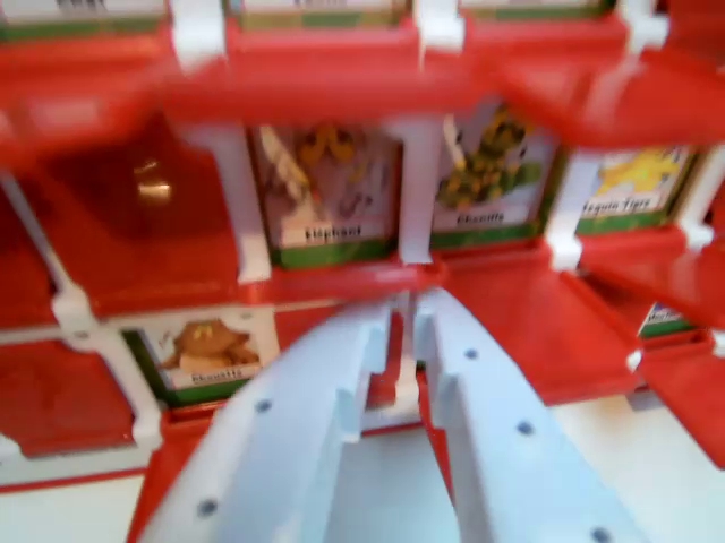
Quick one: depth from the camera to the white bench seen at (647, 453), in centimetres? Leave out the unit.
12.6

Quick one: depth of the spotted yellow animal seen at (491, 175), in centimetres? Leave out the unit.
7.6

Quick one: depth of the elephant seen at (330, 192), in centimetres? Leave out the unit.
7.2

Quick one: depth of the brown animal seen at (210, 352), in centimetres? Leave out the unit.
9.2

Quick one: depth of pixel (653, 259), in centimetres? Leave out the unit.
8.0

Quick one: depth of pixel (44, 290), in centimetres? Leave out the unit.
6.6

